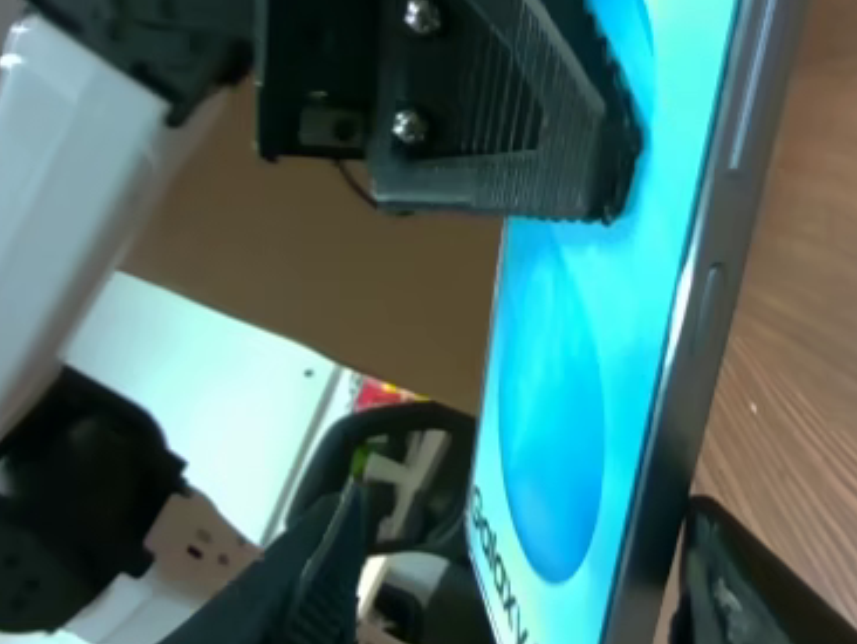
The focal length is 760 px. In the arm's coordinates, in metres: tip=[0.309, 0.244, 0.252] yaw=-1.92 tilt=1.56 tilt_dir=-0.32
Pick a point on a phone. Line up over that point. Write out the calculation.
Phone: at (584, 415)
Spot straight below the gripper: (643, 576)
Offset right in the picture ≈ 0.003 m
Offset up in the picture ≈ 0.023 m
Picture right, in the arm's axes = (cos(yaw), sin(yaw)) = (cos(-1.92), sin(-1.92)) = (-0.342, -0.940)
Picture up, in the arm's axes = (-sin(yaw), cos(yaw)) = (0.940, -0.342)
Move = offset right * picture right + offset up * picture up = 0.003 * (-0.342, -0.940) + 0.023 * (0.940, -0.342) = (0.021, -0.011) m
Target = tip + move = (0.309, 0.244) + (0.021, -0.011) = (0.330, 0.233) m
Length of the move = sqrt(0.021^2 + (-0.011)^2) = 0.024 m
Lined up to begin with (within 0.02 m)? 0.024 >= 0.02, so no
